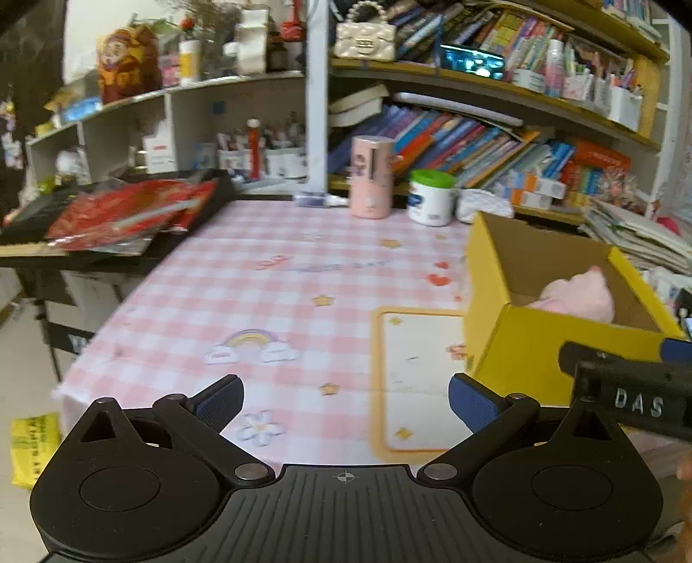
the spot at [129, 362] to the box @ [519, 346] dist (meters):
0.41
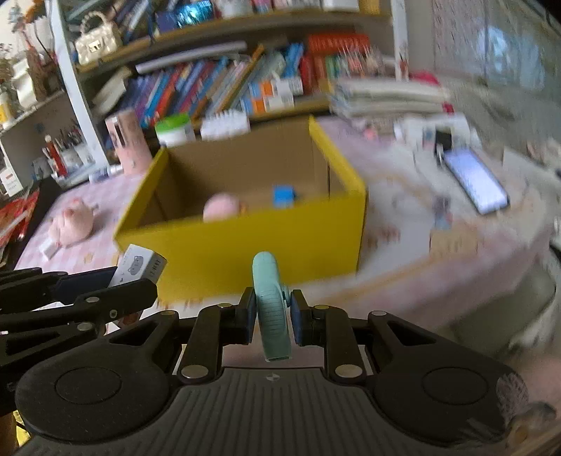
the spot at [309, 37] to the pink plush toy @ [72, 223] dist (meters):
0.81
